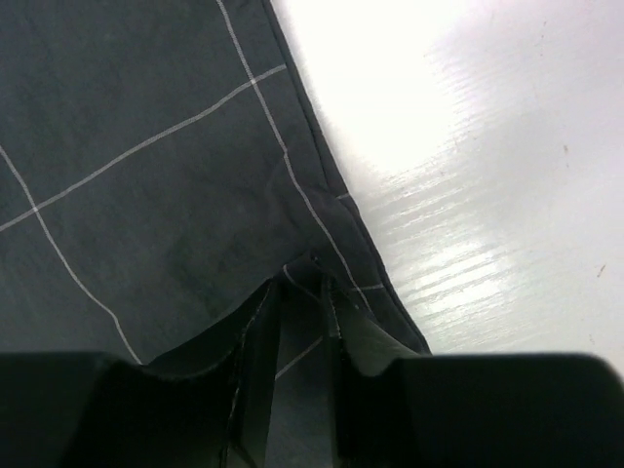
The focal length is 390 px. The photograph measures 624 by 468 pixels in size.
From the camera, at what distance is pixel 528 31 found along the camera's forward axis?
13.6cm

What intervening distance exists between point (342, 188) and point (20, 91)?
122 millimetres

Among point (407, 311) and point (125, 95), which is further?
point (407, 311)

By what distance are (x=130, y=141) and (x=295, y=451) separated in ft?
0.450

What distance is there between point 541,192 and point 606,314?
0.058 metres

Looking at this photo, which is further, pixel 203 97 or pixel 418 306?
pixel 418 306

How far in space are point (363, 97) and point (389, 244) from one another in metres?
0.057

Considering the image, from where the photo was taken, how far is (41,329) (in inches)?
6.07

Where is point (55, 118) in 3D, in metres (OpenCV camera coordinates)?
(-0.095, -0.043, 0.139)

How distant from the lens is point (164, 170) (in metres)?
0.140

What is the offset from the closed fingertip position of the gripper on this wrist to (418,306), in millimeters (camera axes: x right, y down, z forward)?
(48, 9, 7)

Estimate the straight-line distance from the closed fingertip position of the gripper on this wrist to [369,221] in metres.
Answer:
0.037

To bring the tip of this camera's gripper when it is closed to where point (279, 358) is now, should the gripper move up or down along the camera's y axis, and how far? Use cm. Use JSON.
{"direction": "down", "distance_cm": 2.8}

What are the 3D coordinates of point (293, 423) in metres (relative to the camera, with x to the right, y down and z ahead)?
(-0.008, 0.075, 0.154)

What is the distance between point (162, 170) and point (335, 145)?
0.065m

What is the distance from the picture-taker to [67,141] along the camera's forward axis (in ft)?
0.461

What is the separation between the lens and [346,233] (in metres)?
0.139

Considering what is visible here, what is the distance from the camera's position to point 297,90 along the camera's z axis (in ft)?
0.444

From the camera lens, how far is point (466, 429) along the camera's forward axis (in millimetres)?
30

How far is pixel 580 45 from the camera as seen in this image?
0.447ft

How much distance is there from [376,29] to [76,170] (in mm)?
122

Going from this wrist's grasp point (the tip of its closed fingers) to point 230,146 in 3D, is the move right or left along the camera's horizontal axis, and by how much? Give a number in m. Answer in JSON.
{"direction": "left", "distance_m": 0.024}

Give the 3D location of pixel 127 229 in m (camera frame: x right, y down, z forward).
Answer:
(-0.070, -0.003, 0.145)

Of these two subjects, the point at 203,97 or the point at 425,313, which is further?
the point at 425,313

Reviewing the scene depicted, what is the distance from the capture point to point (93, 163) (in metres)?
0.141
